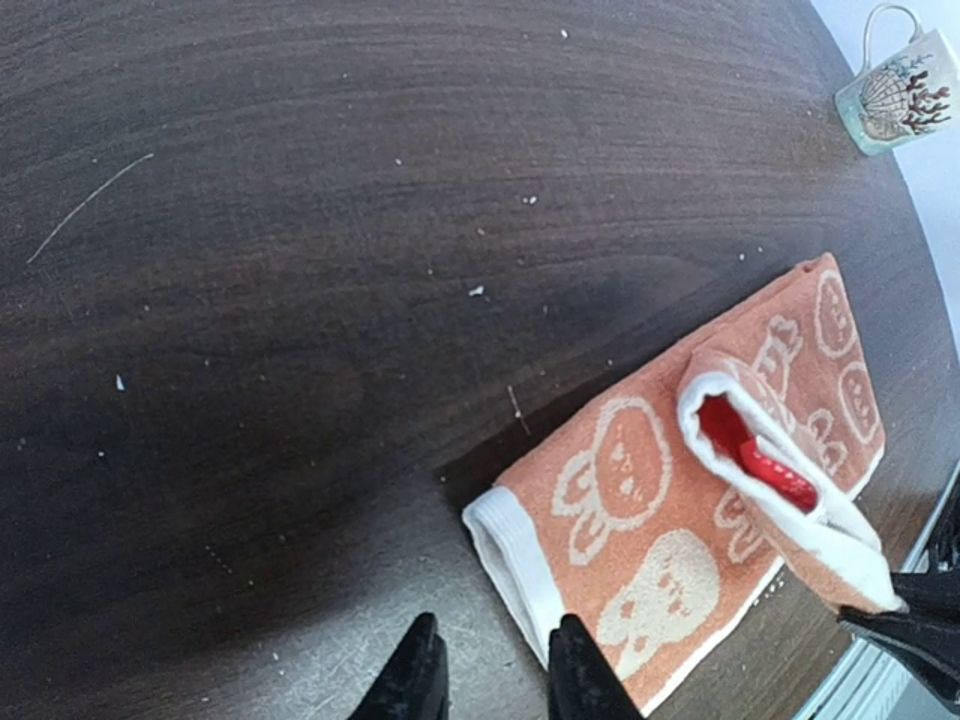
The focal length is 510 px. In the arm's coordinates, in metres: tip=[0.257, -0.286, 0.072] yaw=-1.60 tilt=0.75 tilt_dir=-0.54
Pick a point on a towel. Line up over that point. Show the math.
Towel: at (684, 521)
Going straight down, the gripper lands at: (413, 579)
Gap right in the picture ~ 0.111 m
Gap up in the picture ~ 0.014 m
Picture right, in the arm's axes = (cos(yaw), sin(yaw)) = (cos(-1.60), sin(-1.60)) = (-0.029, -1.000)
Picture up, in the arm's axes = (-sin(yaw), cos(yaw)) = (1.000, -0.029)
Move = gap right * picture right + gap up * picture up = 0.111 * (-0.029, -1.000) + 0.014 * (1.000, -0.029) = (0.011, -0.111) m
Goal = tip + move = (0.257, -0.286) + (0.011, -0.111) = (0.268, -0.397) m
Distance to move = sqrt(0.011**2 + (-0.111)**2) = 0.112 m
Lined up to begin with (within 0.02 m)? 0.112 >= 0.02, so no
